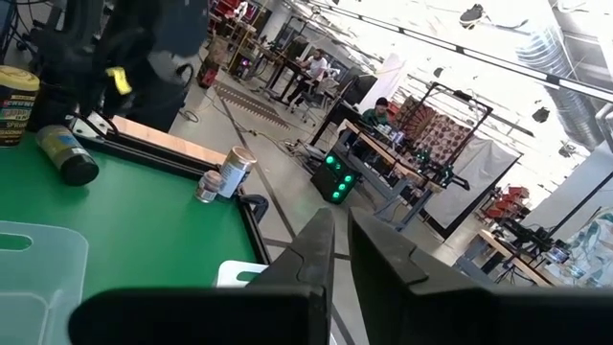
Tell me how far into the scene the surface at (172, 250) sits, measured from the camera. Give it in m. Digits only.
0.475

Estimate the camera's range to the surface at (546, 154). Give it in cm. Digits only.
430.9

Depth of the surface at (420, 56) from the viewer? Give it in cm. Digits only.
482.7

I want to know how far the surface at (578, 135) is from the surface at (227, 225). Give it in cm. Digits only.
530.4

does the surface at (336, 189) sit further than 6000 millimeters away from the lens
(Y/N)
N

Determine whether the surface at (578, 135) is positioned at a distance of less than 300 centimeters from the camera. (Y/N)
N

